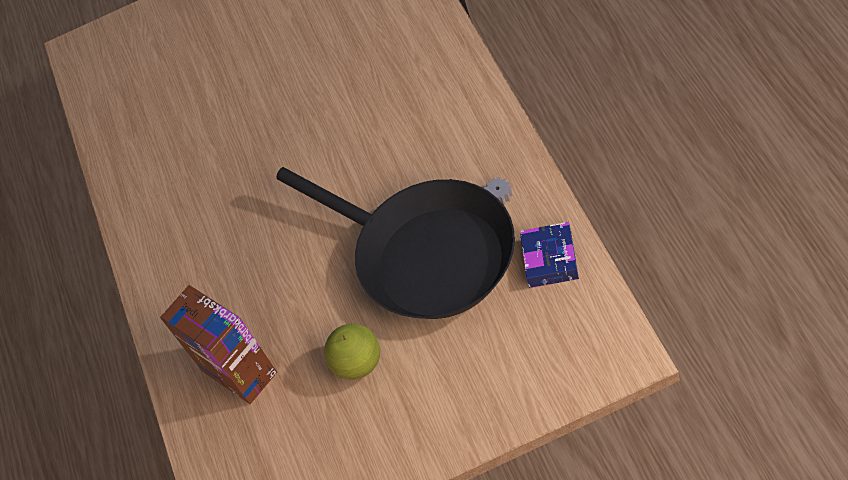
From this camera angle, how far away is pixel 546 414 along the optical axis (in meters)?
1.85

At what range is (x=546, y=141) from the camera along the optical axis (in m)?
3.17

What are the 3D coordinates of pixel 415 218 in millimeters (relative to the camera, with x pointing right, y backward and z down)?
(-13, -2077, -33)

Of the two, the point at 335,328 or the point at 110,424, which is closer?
the point at 335,328

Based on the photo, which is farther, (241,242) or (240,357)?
(241,242)

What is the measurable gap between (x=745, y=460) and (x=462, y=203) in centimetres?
94.9

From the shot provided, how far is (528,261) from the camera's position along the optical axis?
1960mm

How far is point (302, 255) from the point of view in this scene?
2.09m

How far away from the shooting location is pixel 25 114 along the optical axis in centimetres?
361.2

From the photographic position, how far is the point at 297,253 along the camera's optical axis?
2097 millimetres

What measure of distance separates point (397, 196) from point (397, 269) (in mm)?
113

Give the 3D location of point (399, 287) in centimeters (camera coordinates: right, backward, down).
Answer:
(-3.6, -201.6, 7.0)

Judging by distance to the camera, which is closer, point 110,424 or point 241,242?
point 241,242

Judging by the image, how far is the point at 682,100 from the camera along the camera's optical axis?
3.15 metres

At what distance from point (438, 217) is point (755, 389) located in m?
0.97

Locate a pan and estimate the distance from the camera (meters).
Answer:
[426, 245], 2.045 meters

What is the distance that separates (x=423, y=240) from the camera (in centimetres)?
205.2

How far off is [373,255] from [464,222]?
0.478 feet
